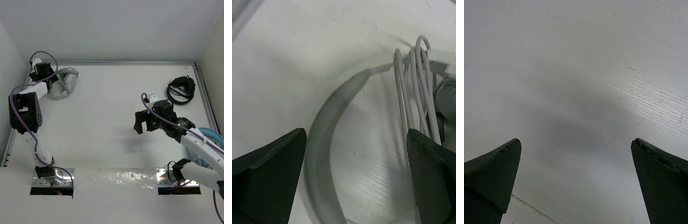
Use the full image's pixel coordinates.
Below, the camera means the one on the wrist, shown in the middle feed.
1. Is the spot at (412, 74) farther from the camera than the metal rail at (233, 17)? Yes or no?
no
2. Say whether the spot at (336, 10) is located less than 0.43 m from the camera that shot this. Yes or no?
yes
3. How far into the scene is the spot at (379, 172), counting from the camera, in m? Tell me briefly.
The z-distance from the camera to the spot at (379, 172) is 0.228 m.
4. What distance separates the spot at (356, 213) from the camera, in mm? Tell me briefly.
The camera is separated from the spot at (356, 213) by 223 mm.
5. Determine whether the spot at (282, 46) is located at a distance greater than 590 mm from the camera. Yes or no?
no
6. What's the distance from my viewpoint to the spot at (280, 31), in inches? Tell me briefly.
The spot at (280, 31) is at a depth of 9.5 in.
